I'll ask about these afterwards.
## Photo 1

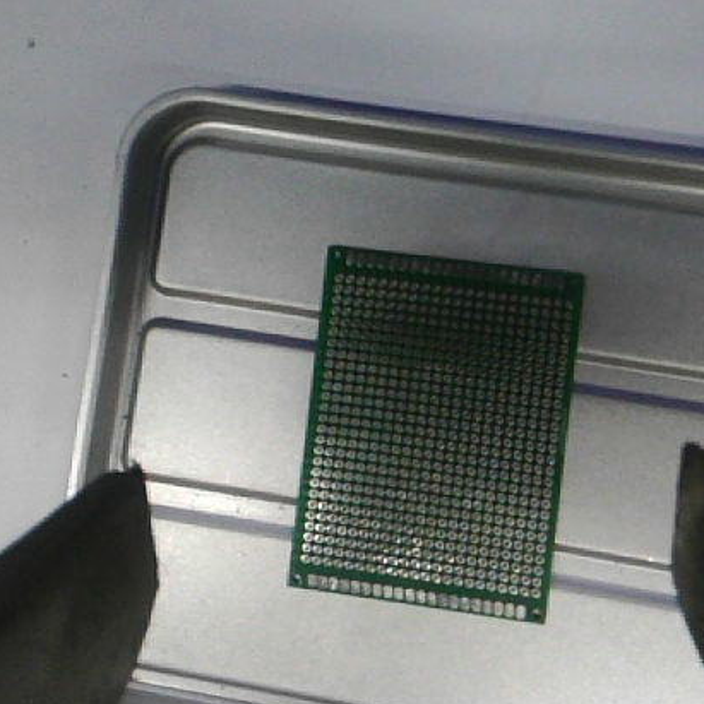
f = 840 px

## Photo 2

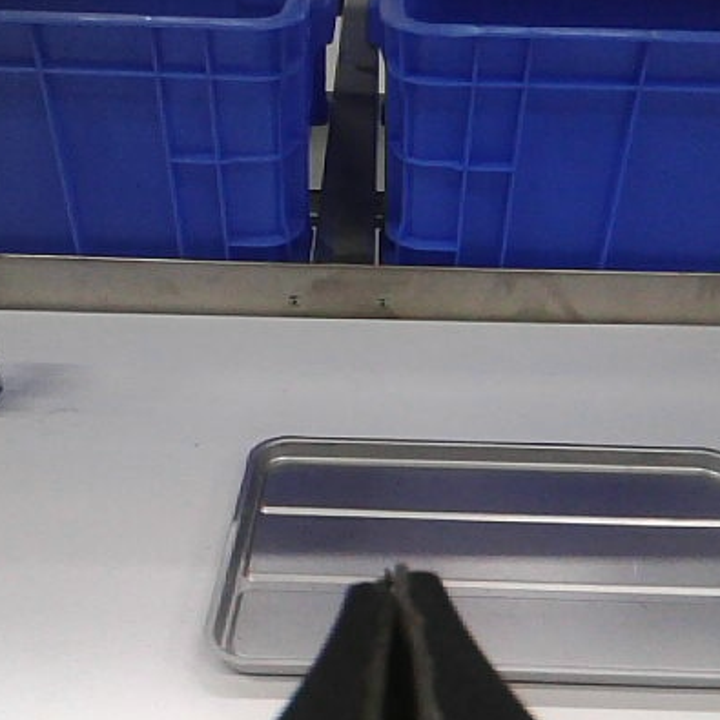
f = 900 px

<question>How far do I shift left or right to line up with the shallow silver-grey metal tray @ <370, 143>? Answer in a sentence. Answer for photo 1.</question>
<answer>The TCP must translate sideways to align with the shallow silver-grey metal tray @ <370, 143>, by 0.01 meters to the left.</answer>
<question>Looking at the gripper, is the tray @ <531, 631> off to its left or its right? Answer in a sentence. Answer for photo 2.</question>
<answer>With the gripper as reference, the tray @ <531, 631> sits to the right.</answer>
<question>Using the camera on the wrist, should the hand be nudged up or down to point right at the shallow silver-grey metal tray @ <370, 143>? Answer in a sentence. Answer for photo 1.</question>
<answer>Seen from the hand camera, aiming at the shallow silver-grey metal tray @ <370, 143> calls for a shift up.</answer>
